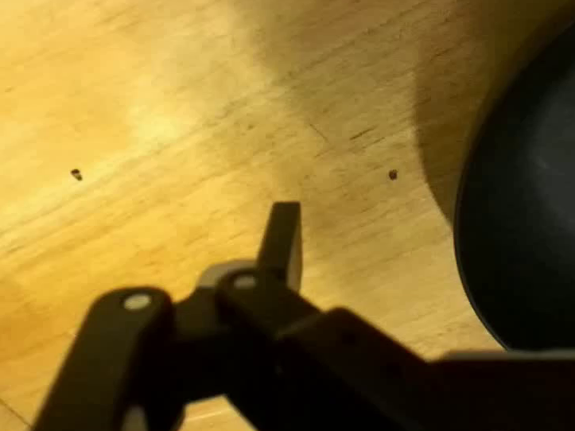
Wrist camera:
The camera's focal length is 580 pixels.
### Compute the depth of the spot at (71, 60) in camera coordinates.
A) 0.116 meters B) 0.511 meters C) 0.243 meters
C)

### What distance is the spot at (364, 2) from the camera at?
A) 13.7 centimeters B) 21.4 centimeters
B)

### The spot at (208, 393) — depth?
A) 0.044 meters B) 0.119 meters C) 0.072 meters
B)

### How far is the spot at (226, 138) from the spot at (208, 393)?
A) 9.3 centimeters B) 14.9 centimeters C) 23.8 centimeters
B)

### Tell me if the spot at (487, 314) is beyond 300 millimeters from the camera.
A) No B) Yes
A)

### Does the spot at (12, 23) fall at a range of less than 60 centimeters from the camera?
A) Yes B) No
A)

